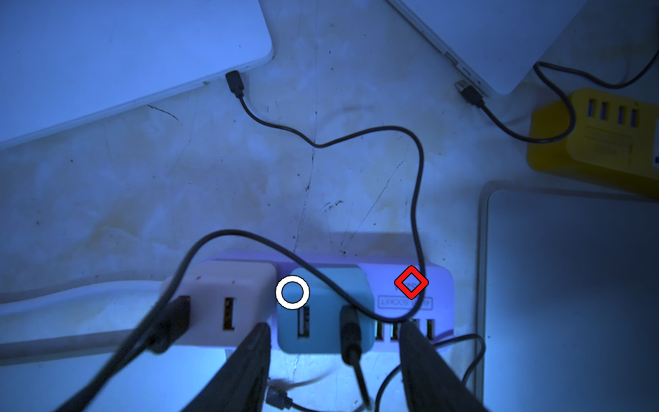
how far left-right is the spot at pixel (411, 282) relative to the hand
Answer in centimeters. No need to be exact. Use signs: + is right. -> 5
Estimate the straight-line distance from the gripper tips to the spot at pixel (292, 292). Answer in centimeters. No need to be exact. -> 2
